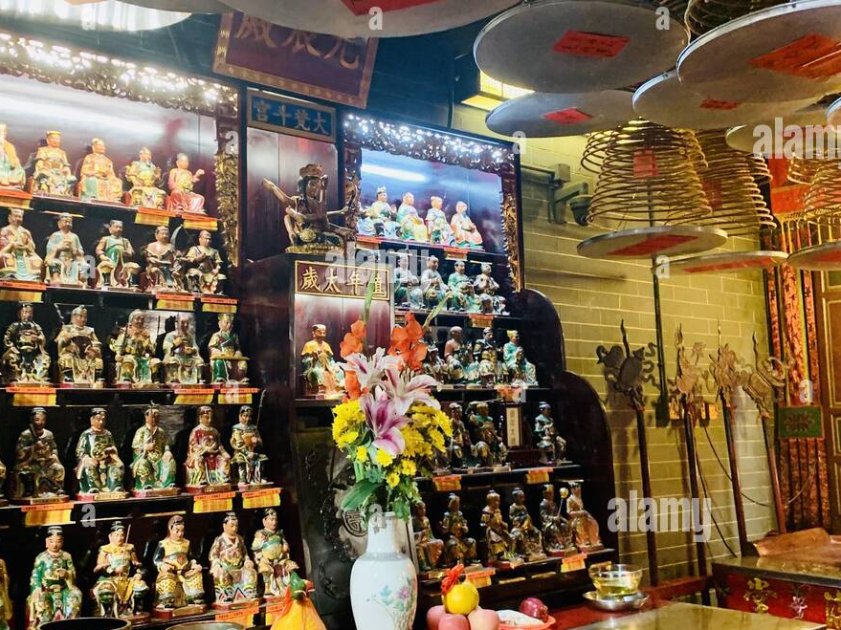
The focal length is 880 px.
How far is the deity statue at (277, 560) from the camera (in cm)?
325.4
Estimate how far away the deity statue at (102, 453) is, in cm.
306.2
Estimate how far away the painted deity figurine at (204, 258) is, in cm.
357.8
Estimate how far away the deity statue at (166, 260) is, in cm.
346.5
